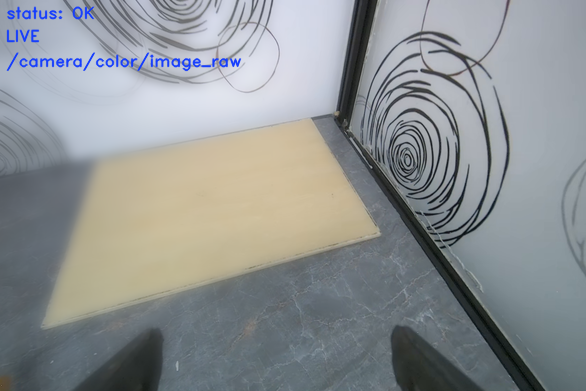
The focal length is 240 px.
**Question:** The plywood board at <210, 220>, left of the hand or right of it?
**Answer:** Left.

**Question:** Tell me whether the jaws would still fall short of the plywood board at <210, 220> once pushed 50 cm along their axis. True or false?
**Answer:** False.

